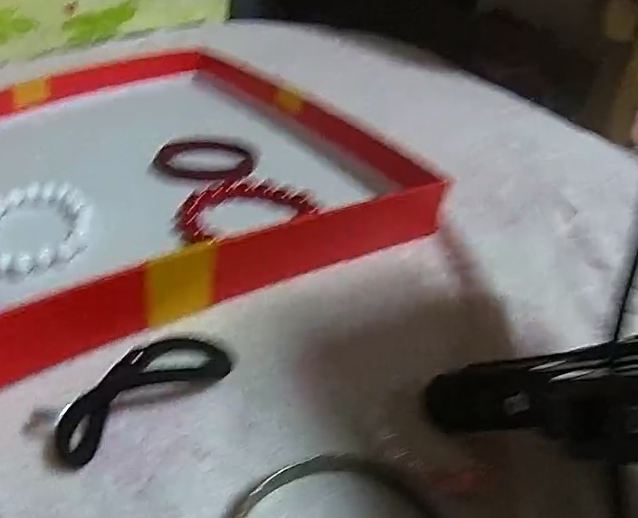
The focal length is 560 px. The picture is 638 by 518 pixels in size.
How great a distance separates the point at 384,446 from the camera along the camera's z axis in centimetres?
16.6

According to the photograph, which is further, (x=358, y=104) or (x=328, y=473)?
(x=358, y=104)

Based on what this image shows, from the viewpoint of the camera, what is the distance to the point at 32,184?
27.3 cm

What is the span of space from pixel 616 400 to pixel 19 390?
0.177 metres

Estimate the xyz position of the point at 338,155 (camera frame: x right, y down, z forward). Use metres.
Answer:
(0.011, -0.061, 0.322)

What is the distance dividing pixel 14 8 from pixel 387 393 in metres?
0.757

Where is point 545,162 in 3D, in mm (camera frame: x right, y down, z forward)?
(170, -80, 397)

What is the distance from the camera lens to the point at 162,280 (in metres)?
0.186

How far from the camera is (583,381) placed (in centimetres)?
10.5

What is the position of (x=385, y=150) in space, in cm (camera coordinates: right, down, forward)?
(3.5, -5.8, 29.1)

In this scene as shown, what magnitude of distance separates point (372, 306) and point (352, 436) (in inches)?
2.61

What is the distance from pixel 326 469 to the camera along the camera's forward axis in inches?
6.16

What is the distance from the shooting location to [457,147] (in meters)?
0.388

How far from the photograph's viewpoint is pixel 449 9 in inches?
34.41

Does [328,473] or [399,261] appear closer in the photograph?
[328,473]

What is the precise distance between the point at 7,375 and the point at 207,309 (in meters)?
0.079

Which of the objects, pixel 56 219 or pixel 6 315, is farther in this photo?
pixel 56 219

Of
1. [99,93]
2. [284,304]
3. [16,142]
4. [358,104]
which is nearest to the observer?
[284,304]

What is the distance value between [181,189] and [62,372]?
4.95 inches

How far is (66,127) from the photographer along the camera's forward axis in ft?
1.104

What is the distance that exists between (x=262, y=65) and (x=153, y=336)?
38.4cm

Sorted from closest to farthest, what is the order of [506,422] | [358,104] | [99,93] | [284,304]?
[506,422] → [284,304] → [99,93] → [358,104]

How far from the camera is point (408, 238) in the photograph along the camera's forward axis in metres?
0.265
